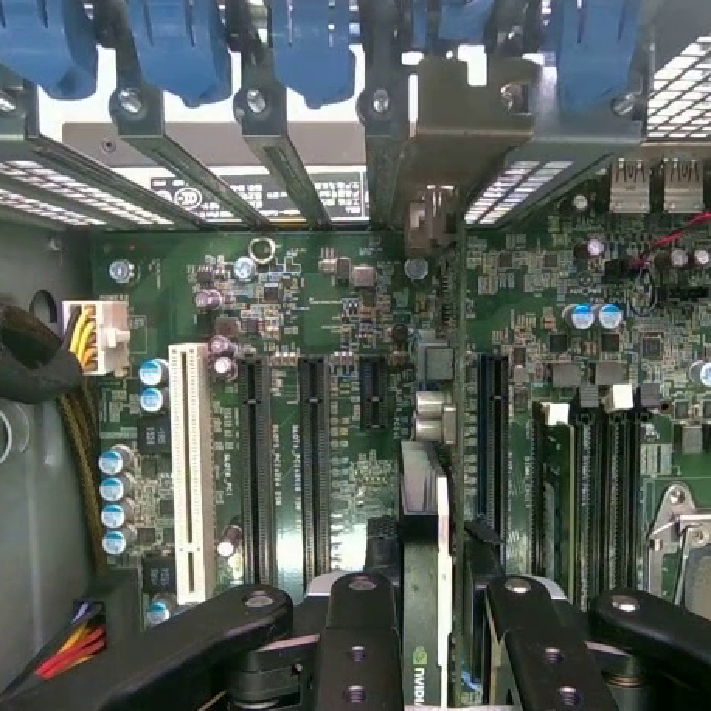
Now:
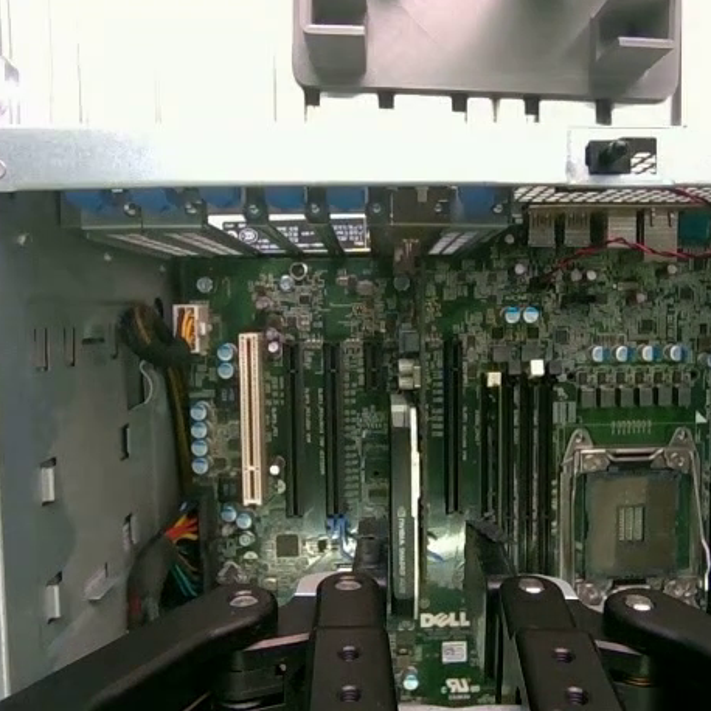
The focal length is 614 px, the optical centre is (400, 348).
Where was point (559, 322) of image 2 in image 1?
[648, 327]
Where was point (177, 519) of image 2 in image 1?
[68, 636]
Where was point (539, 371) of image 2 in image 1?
[626, 402]
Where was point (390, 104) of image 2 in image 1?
hidden
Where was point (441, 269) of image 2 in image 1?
[475, 248]
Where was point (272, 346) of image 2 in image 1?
[221, 364]
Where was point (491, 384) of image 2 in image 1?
[553, 421]
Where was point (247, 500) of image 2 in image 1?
[183, 597]
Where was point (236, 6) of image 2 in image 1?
out of view
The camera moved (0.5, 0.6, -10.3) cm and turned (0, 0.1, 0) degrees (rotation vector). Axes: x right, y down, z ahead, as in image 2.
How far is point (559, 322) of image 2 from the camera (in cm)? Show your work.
Match in image 1: (648, 327)
Lens distortion: small
Without the rotation = (648, 327) rotated by (0, -0.1, 0) degrees = (647, 327)
Disparity in x = 647 − 559 = 88 px
Pixels from centre = 647 − 400 = 247 px
Depth = (focal length × move right − pixels from centre × move ahead) / disparity = (614 × 0.5 − 247 × (-10.3)) / 88 = (307 − (-2544.1)) / 88 = 2851.1 / 88 = 32.4 cm
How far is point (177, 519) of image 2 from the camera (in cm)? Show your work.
Match in image 1: (68, 636)
Lens distortion: small
Without the rotation = (68, 636) rotated by (0, -0.1, 0) degrees = (67, 636)
Disparity in y = 636 − 519 = 117 px
Pixels from centre = 636 − 348 = 288 px
Depth = (focal length × move down − pixels from centre × move ahead) / disparity = (614 × 0.6 − 288 × (-10.3)) / 117 = (368.4 − (-2966.4)) / 117 = 3334.8 / 117 = 28.5 cm
